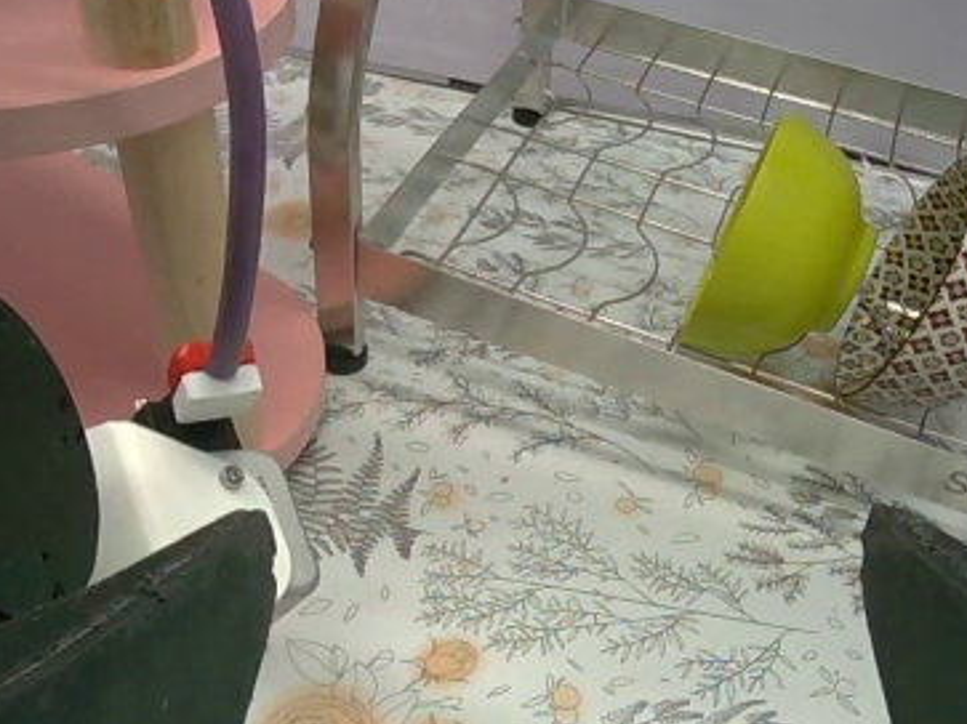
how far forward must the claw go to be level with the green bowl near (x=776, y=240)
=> 23.3 cm forward.
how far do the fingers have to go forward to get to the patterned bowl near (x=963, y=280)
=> Looks like 20.8 cm.
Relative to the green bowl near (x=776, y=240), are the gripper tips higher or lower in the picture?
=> The gripper tips are lower in the picture.
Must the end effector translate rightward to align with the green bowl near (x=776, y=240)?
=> yes
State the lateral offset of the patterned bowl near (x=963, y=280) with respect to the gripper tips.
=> Roughly 14.7 cm right for the patterned bowl near (x=963, y=280).
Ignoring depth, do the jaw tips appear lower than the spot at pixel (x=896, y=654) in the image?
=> No.
